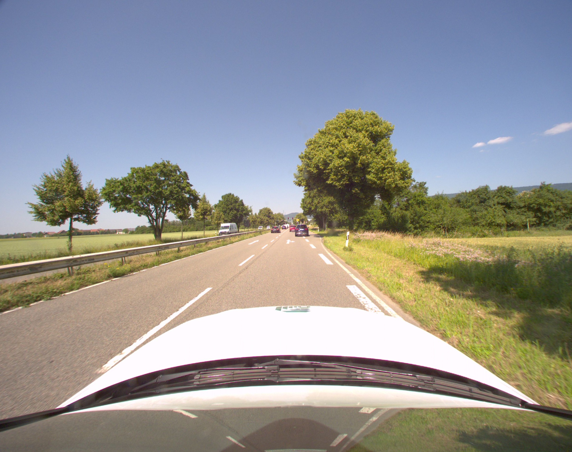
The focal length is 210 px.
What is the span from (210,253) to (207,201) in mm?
43877

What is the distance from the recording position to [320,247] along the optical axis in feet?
47.3

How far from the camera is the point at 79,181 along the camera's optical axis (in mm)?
21052

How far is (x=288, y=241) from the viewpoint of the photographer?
20.5 metres

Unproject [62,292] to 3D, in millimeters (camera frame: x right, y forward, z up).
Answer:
(-5486, 5163, -1602)

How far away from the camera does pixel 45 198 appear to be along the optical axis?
66.0 feet

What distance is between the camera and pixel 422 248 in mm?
8045

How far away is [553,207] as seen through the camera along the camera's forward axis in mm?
33609

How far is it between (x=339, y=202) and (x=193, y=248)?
17.1 m

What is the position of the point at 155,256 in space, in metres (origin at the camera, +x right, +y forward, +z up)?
(-6.66, 10.60, -1.54)

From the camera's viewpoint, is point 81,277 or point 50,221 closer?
point 81,277

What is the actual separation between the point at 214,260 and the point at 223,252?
3.11 m

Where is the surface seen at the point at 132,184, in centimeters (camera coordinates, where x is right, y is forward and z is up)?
(-1971, 2681, 494)

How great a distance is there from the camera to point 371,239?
13.7 metres

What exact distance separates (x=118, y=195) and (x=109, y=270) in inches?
1060

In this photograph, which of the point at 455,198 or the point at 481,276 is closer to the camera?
the point at 481,276

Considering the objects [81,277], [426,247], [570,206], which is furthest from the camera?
[570,206]

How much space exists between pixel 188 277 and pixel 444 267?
748 centimetres

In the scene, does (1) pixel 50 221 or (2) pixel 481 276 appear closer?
(2) pixel 481 276

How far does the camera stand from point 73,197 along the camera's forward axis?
20.5 m

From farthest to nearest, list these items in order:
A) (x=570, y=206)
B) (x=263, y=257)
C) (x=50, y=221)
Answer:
(x=570, y=206) > (x=50, y=221) > (x=263, y=257)

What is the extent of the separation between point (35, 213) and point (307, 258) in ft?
87.5

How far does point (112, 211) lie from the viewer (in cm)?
2861
